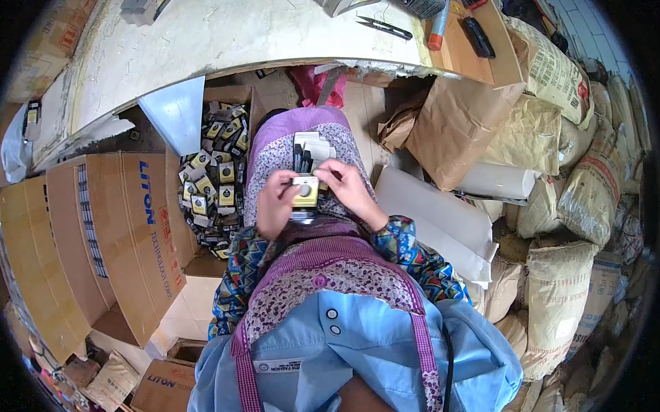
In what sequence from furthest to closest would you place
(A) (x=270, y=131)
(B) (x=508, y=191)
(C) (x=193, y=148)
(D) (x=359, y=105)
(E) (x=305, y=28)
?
(D) (x=359, y=105) → (B) (x=508, y=191) → (A) (x=270, y=131) → (C) (x=193, y=148) → (E) (x=305, y=28)

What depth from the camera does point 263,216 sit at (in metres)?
0.347

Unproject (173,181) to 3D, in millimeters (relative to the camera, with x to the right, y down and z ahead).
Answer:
(-493, -78, 560)

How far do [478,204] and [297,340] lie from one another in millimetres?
1224

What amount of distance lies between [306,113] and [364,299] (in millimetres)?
422

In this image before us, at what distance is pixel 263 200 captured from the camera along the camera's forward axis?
348 millimetres

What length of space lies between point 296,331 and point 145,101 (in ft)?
1.429

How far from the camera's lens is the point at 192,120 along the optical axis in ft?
1.026

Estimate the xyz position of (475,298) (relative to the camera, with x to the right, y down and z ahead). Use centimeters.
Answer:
(52.3, 32.8, 60.7)

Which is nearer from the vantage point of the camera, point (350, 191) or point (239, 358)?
point (239, 358)

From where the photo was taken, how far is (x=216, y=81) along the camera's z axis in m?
0.772

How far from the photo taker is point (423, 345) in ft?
0.520

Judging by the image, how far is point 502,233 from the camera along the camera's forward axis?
1034 mm

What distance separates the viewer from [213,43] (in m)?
0.243

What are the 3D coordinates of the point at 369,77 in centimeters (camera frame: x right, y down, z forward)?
(19.3, -61.4, 90.8)

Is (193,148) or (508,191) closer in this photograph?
(193,148)

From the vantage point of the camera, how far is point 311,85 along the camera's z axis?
2.572 ft

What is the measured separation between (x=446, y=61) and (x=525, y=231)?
3.425 feet

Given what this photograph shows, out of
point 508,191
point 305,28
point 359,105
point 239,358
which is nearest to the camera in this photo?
point 239,358

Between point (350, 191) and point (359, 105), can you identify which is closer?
point (350, 191)

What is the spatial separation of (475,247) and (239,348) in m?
0.708

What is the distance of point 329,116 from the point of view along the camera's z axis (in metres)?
0.490

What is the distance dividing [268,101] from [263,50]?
2.257ft
